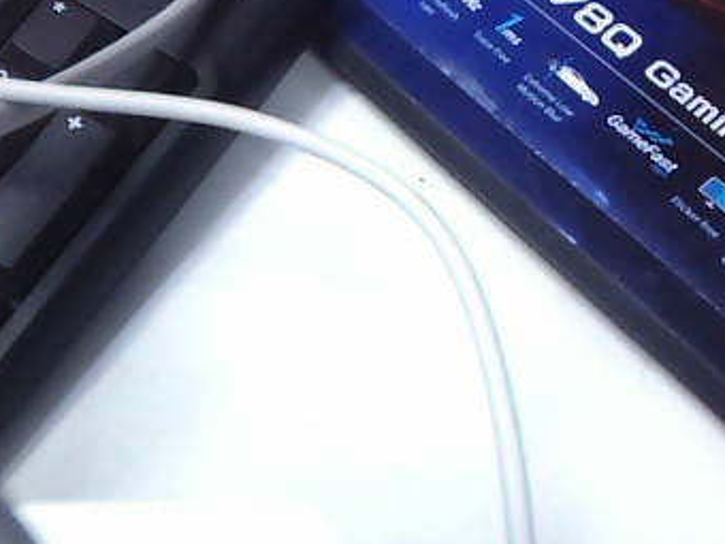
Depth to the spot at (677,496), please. around 18.7 cm
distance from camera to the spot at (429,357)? around 19.6 cm
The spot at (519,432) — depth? around 19.0 cm
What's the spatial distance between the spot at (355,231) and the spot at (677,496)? around 8.1 cm
